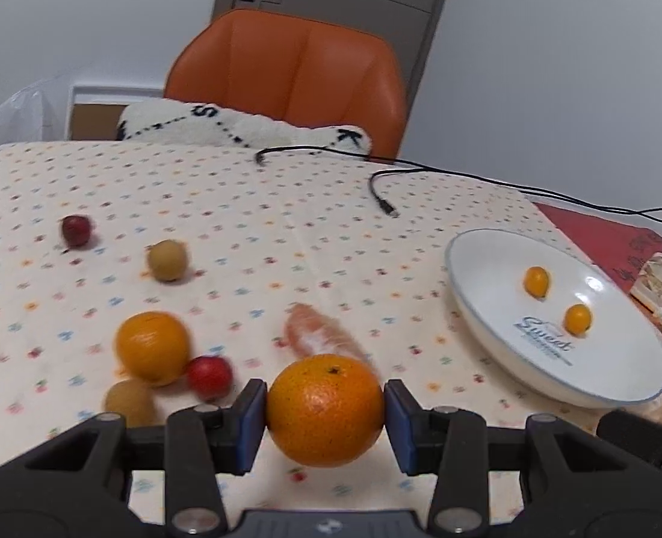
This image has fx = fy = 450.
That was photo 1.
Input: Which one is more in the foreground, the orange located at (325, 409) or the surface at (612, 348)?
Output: the orange located at (325, 409)
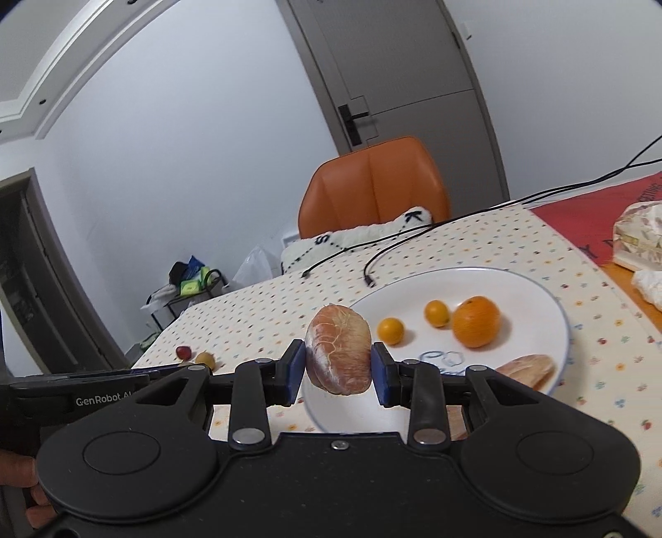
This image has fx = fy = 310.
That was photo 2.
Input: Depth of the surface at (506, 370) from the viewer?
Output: 16.5 cm
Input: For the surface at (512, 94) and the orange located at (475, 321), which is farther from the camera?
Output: the surface at (512, 94)
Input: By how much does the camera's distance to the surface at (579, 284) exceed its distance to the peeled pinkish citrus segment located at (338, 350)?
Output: 11.1 cm
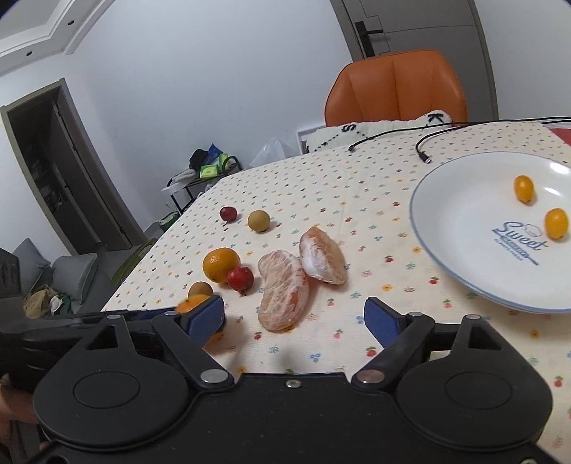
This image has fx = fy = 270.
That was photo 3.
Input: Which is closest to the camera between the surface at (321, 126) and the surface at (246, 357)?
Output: the surface at (246, 357)
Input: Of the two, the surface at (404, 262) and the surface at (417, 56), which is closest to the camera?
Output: the surface at (404, 262)
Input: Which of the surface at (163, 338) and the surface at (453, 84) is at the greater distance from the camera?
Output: the surface at (453, 84)
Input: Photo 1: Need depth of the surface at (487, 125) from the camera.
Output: 136.2 cm
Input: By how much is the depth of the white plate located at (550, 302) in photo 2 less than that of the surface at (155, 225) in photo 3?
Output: 238.5 cm
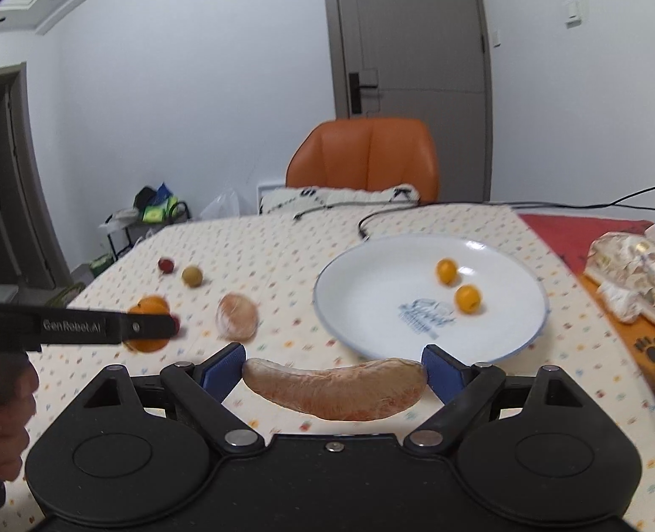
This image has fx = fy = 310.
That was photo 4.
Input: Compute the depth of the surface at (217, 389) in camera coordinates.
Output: 10.2 cm
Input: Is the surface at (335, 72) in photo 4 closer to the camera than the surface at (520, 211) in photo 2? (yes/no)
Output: no
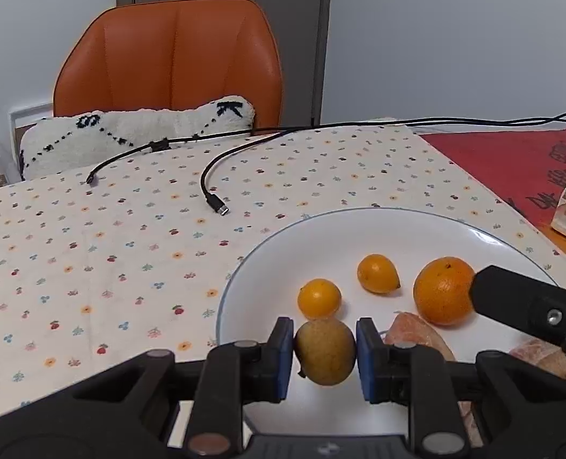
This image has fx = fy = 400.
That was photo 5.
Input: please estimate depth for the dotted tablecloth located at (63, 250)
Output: 28.9 cm
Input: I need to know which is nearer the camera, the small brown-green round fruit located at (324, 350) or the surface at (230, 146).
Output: the small brown-green round fruit located at (324, 350)
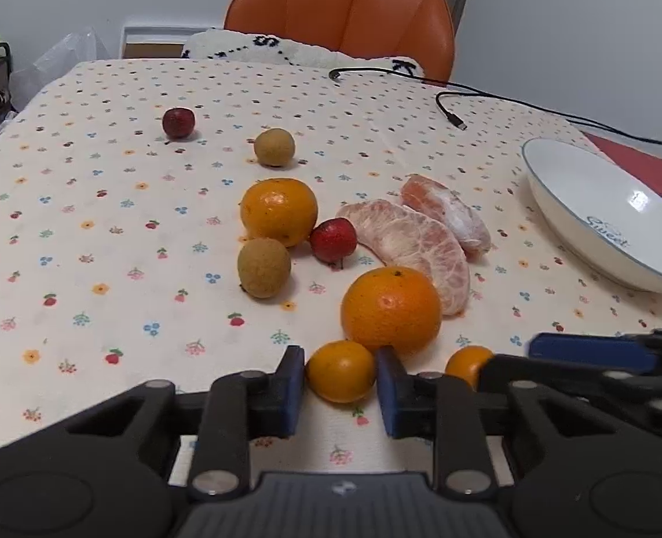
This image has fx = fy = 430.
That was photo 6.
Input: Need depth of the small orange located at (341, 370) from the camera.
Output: 15.4 cm
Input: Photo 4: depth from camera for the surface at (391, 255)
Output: 33.7 cm
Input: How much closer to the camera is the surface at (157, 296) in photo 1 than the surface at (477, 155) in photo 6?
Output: 11.8 cm
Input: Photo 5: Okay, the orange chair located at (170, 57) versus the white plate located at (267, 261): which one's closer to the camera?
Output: the white plate
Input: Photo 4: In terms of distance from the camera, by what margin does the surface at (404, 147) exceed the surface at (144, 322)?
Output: 65.8 cm
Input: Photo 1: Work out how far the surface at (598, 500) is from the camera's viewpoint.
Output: 5.4 cm
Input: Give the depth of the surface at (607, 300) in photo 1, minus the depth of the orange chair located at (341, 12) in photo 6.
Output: -44.9 cm
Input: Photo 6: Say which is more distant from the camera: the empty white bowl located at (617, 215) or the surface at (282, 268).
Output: the empty white bowl located at (617, 215)
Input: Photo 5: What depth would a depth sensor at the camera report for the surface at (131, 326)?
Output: 23.1 cm
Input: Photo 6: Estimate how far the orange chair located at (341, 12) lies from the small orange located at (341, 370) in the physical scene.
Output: 86.9 cm
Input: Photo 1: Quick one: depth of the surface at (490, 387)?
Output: 26.6 cm
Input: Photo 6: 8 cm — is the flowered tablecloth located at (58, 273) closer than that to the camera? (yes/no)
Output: no
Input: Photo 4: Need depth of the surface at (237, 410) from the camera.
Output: 20.5 cm
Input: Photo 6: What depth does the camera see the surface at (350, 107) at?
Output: 40.7 cm
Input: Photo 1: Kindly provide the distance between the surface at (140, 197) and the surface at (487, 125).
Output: 128.0 cm
